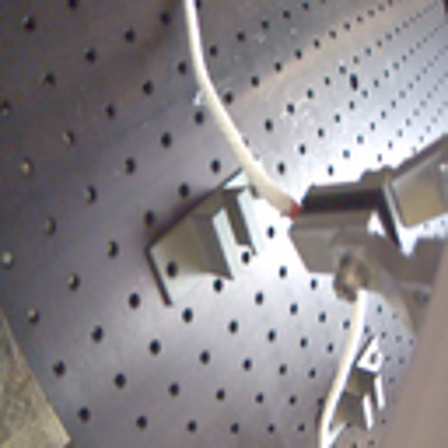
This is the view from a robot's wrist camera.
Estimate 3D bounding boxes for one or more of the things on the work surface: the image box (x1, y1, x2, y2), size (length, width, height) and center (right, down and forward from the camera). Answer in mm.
gray metal bracket: [147, 175, 266, 304], [80, 43, 30], [-1, 7, 215] mm

